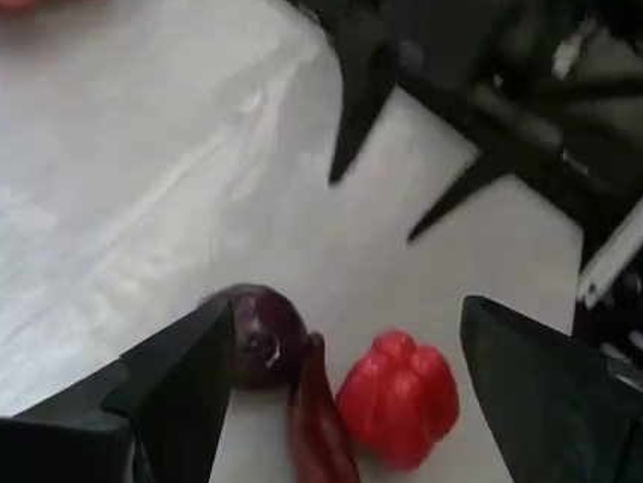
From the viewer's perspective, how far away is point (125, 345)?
11.24 inches

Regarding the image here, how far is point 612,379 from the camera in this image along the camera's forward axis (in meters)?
0.069

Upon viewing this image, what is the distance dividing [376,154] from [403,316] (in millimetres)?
175

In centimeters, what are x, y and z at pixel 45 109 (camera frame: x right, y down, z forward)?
(-20.2, -9.7, 34.6)

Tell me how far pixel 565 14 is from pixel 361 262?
24.3 cm

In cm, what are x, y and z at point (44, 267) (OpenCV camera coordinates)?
(-16.8, 1.6, 28.8)

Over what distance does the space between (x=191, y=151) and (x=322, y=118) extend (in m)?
0.149

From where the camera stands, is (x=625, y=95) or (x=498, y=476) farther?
(x=625, y=95)

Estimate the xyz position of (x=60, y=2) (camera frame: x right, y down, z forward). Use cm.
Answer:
(-22.5, -20.6, 40.5)

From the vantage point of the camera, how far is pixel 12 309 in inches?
10.57

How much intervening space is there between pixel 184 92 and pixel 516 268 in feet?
1.168

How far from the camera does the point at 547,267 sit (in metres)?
0.515

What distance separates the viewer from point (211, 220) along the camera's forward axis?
1.179ft

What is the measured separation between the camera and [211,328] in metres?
0.086

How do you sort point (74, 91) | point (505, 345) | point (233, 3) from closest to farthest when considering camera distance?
point (505, 345)
point (74, 91)
point (233, 3)

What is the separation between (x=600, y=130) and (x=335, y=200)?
24.6 cm

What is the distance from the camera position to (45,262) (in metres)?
0.290

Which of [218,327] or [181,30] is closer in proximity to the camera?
[218,327]

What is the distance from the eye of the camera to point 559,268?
523 mm

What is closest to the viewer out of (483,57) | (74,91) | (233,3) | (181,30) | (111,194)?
(483,57)

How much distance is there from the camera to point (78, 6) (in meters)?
0.413

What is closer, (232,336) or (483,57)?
(232,336)

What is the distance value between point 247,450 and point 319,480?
4.9cm
